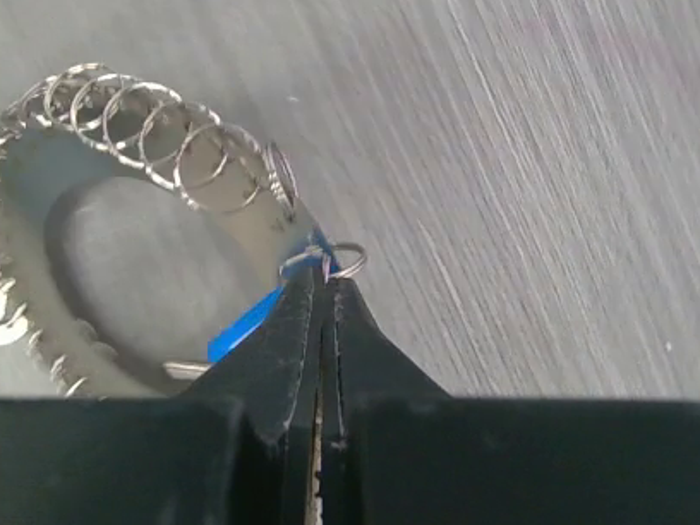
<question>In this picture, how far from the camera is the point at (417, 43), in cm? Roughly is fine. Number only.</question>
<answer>28</answer>
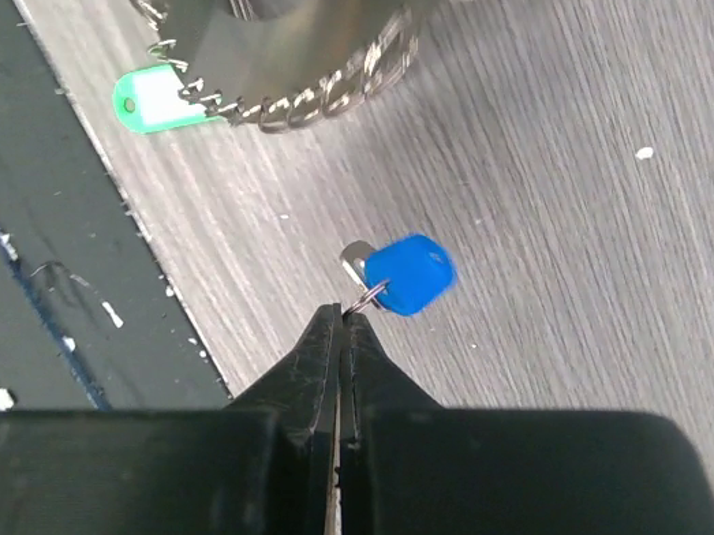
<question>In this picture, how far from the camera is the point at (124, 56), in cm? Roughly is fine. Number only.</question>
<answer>19</answer>
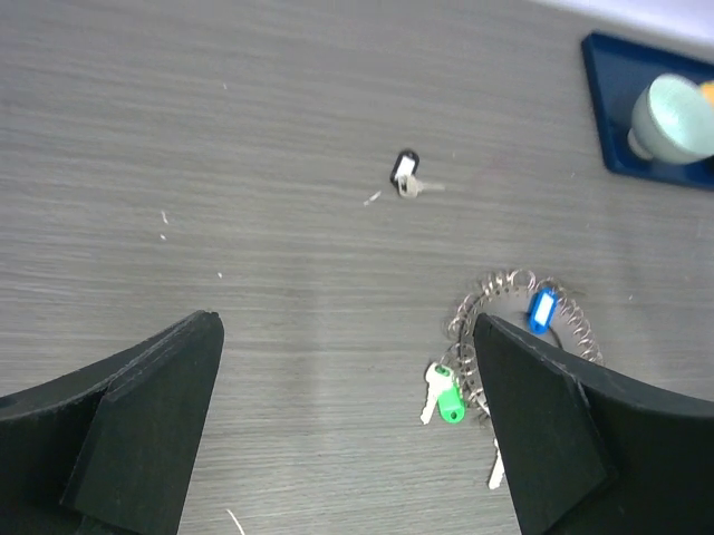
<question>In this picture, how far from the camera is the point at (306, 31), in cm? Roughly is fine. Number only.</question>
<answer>46</answer>
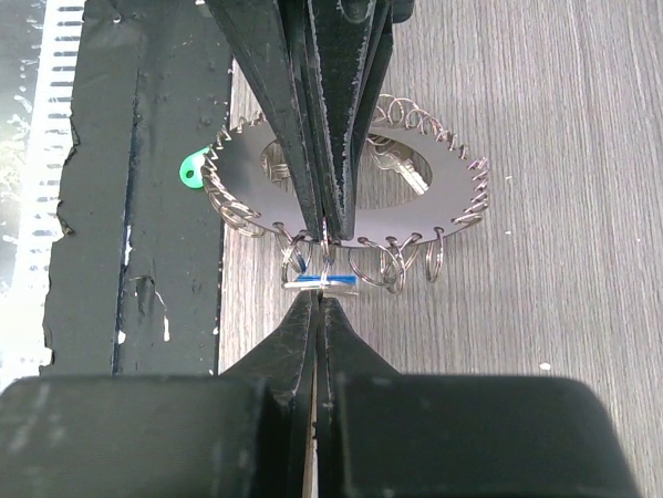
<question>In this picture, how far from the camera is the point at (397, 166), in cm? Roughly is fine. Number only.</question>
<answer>25</answer>
